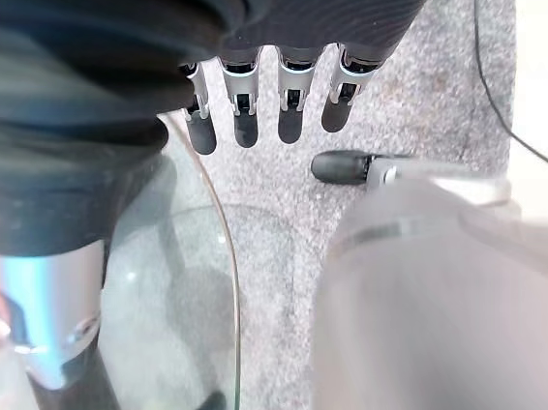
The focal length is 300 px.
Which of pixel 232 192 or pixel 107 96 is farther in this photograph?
pixel 232 192

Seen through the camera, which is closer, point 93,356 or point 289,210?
point 93,356

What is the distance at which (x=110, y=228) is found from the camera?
66mm

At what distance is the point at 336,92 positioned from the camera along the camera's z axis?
0.140 meters

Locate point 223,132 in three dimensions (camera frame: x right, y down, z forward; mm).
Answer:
(-114, -160, 678)

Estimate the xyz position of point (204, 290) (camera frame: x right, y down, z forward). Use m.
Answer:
(-0.167, 0.208, 0.726)

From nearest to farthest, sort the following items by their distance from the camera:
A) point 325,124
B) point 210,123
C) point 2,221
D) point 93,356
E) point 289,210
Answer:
point 2,221 → point 93,356 → point 210,123 → point 325,124 → point 289,210

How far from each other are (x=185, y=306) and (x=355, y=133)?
560mm

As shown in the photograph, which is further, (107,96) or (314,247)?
(314,247)

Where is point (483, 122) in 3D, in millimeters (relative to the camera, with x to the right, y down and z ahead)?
(404, -159, 606)

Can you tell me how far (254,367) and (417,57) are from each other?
2.508 feet

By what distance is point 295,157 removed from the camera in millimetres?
662

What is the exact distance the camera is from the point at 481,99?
1.976ft

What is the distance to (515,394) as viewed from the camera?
147mm

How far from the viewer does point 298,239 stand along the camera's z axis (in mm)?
680

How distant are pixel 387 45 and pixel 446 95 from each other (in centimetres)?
62.4

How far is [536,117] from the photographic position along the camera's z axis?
0.596 m

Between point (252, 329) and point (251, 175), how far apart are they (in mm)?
365

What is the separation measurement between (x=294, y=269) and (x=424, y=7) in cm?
57.9

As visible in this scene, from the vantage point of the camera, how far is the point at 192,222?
28.09 inches

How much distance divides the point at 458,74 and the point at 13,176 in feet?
2.373

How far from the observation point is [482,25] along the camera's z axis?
58.7cm

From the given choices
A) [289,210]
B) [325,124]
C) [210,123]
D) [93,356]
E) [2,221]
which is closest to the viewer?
[2,221]
